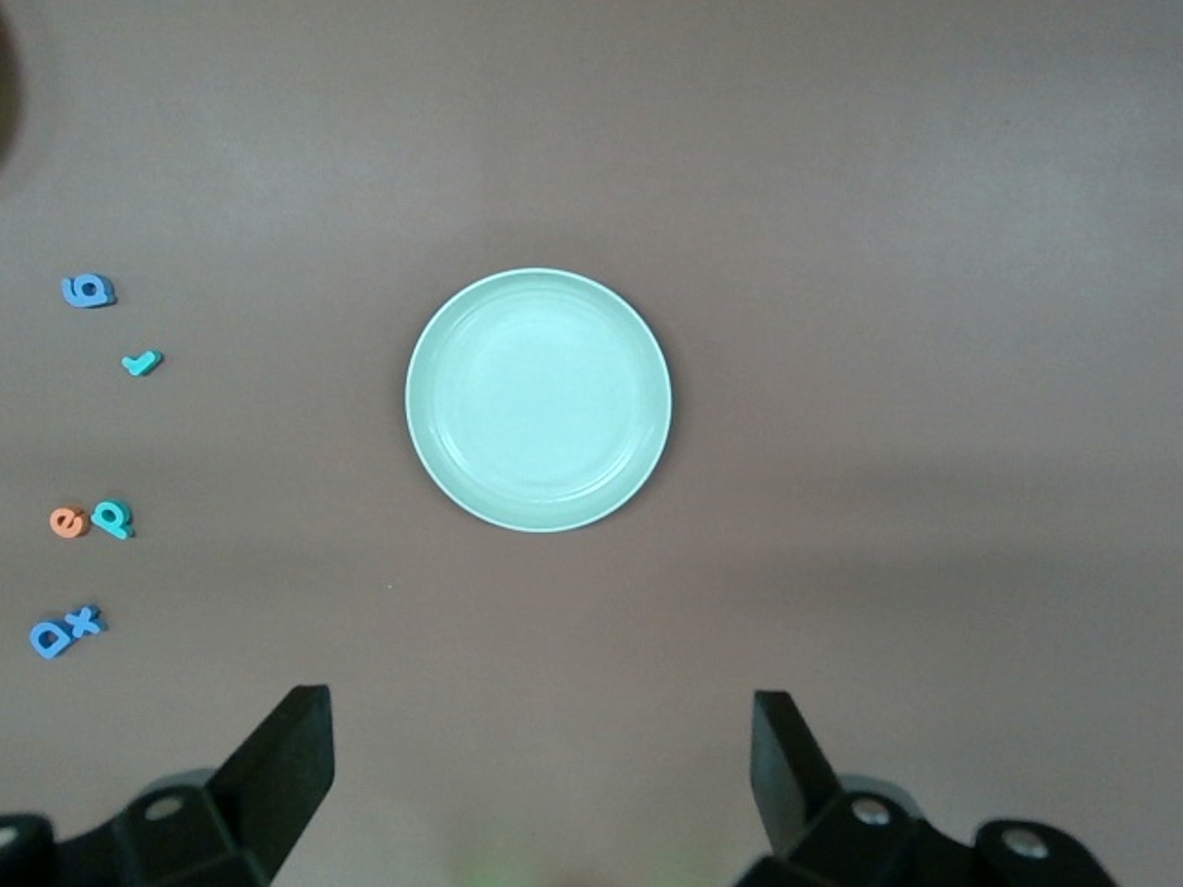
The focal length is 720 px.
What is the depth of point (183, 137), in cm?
52.6
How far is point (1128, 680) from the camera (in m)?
0.59
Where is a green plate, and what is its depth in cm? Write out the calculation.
Location: (536, 398)
Edge pixels: (405, 400), (673, 400)
Apparent span = 673 - 405 = 268 px
Real span ≈ 20.1 cm
Distance from the camera = focal length * real span / apparent span = 720 * 20.1 / 268 = 54.0 cm
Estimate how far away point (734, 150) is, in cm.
51.8
